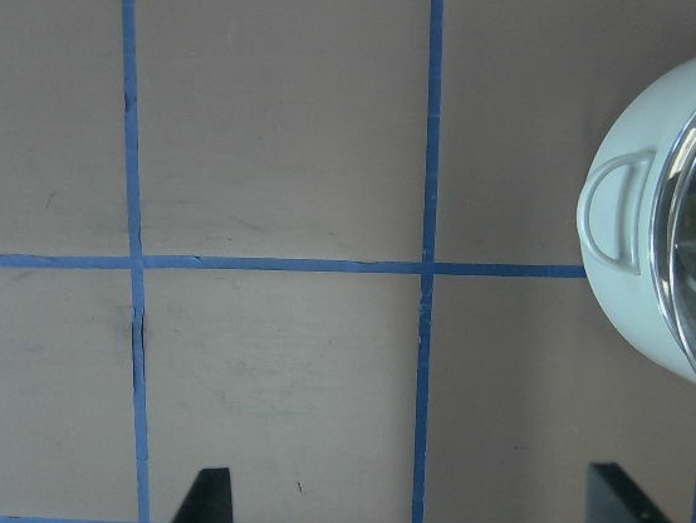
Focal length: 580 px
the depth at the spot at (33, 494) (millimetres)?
514 millimetres
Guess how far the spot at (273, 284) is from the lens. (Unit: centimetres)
47.8 centimetres
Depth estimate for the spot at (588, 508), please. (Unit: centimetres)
14.3 centimetres
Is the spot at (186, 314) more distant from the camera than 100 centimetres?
No
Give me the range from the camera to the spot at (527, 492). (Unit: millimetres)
488 millimetres
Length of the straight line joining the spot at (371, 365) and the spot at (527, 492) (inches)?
6.8 inches
